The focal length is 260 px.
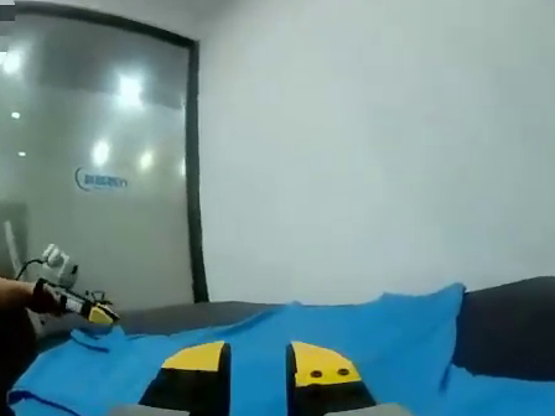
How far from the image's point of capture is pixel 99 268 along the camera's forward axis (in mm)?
845

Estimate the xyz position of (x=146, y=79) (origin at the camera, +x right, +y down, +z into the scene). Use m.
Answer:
(-0.678, -0.694, 1.147)

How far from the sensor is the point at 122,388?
183mm

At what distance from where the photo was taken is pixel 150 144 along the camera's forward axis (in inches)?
43.78

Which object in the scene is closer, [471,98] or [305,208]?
[471,98]

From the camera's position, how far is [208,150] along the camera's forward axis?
3.896 ft

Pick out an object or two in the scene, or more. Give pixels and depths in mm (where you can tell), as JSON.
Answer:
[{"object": "white wall", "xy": [400, 125], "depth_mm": 587}, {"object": "glass partition", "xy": [53, 175]}, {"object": "cloth", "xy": [388, 336], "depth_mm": 286}, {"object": "bare dark tabletop", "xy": [537, 323]}]

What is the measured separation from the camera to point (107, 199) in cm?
92.1

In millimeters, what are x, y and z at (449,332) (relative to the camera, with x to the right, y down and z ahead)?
(212, 147, 242)

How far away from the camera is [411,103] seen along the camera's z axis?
564mm

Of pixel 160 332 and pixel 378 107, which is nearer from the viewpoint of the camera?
pixel 160 332

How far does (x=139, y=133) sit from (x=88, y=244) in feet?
1.85

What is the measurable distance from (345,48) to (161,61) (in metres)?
1.08

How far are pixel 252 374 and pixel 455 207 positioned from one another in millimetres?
522

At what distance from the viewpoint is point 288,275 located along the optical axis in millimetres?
808

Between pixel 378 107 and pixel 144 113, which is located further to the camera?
pixel 144 113

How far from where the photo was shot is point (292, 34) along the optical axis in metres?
0.86

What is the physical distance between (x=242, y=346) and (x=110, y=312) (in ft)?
0.94
